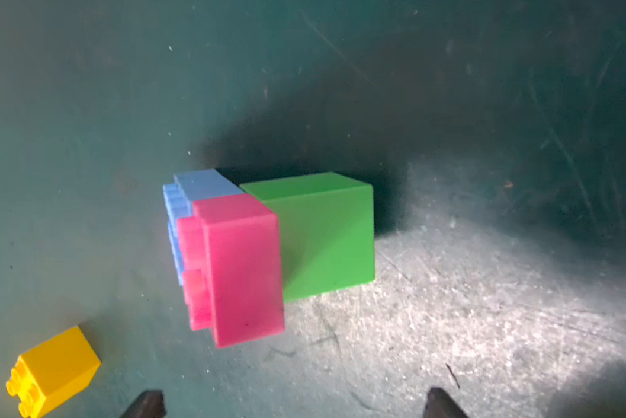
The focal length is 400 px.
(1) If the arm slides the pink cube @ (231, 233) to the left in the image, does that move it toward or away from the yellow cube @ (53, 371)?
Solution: toward
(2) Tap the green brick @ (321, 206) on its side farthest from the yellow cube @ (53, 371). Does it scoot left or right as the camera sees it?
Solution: left
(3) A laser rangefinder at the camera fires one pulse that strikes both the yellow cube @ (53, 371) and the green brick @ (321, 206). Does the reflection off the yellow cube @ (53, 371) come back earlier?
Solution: no
